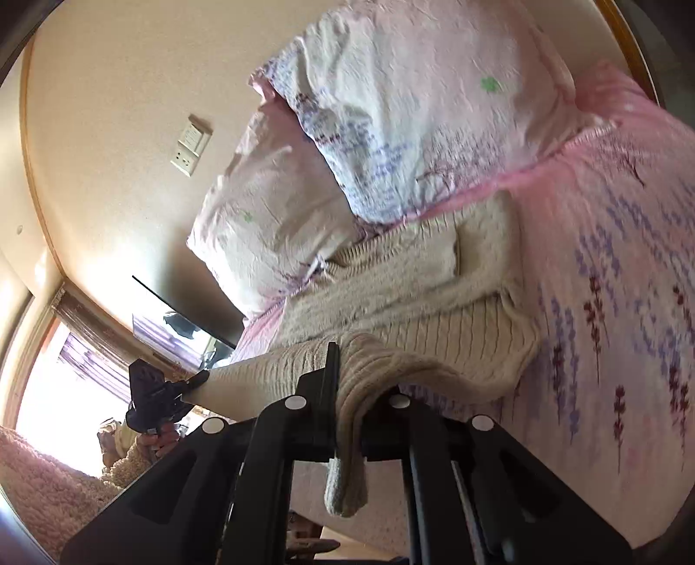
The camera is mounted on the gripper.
Which is closest to the camera between the point at (x=195, y=295) and the wall socket at (x=191, y=146)?
=> The wall socket at (x=191, y=146) is closest.
Depth ordering question: the point at (x=432, y=504) in front of the point at (x=399, y=226) relative to the camera?
=> yes
Is the point at (x=153, y=280) less than 0.7 m from the camera?
=> no
Give me the range from the camera to the point at (x=201, y=310).
=> It's about 1.131 m away.
Where along the depth axis is the point at (x=456, y=132), counting from the camera?
=> Roughly 0.289 m from the viewpoint.
Is the separation between the point at (x=431, y=141) and the camera under 0.2 m?
=> no
